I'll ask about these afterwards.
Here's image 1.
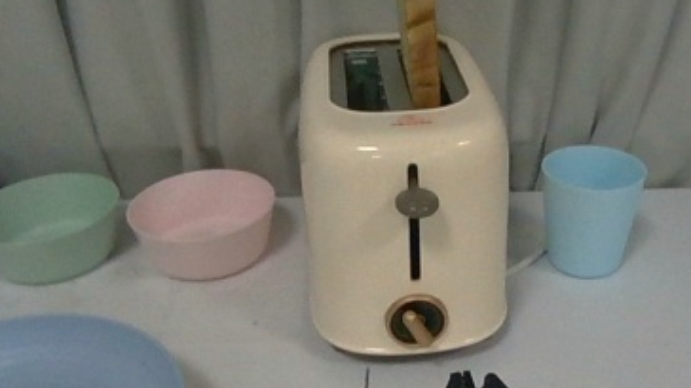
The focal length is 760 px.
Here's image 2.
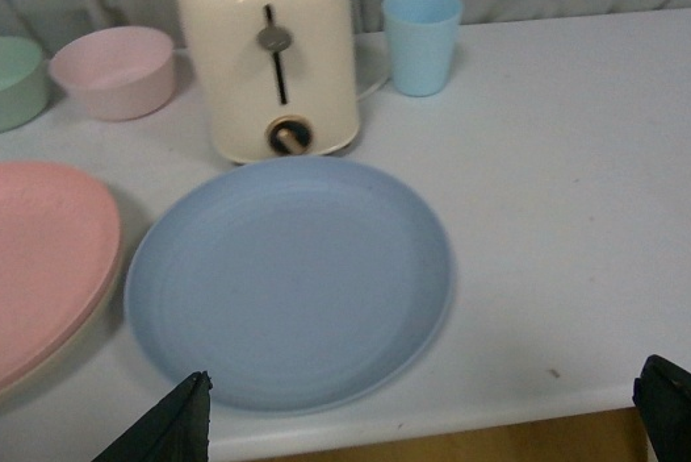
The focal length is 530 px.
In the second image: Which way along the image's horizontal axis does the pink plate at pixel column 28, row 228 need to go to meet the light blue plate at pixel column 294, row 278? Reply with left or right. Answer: right
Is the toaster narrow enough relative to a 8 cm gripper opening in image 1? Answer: no
